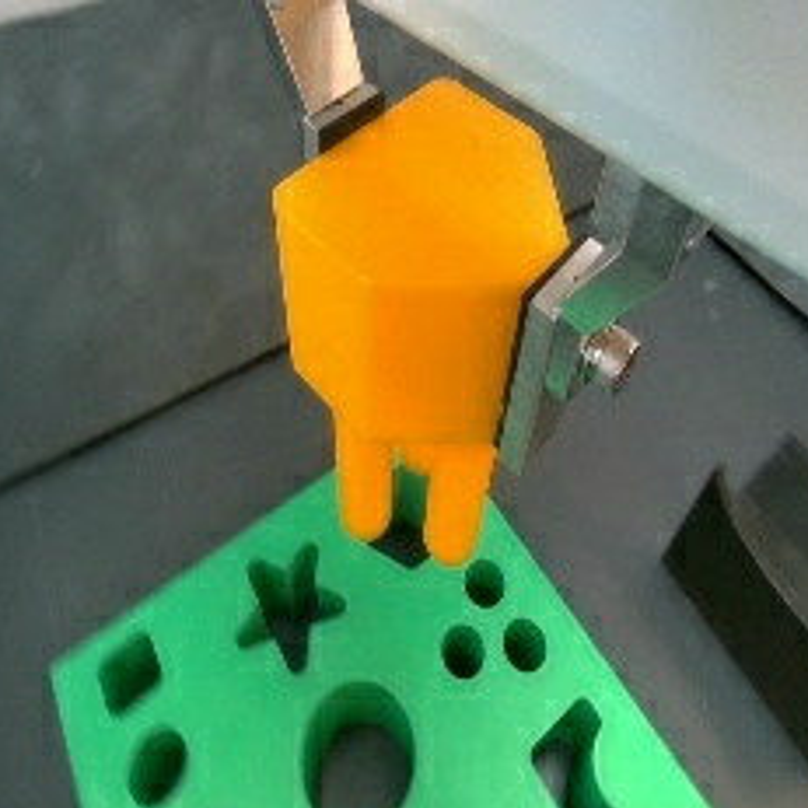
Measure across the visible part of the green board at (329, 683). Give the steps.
True size ≈ 27.5 cm
Edge pixels: (57, 683), (617, 683)
Size in pixels = 617 - 57 = 560 px
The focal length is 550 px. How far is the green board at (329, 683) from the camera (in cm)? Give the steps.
Distance = focal length * true size / size in pixels = 550 * 27.5 / 560 = 27.0 cm
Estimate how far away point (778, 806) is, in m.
0.288
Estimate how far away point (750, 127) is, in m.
0.061
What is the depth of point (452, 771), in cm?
25.0
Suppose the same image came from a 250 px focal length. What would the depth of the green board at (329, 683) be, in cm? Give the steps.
Distance = focal length * true size / size in pixels = 250 * 27.5 / 560 = 12.3 cm
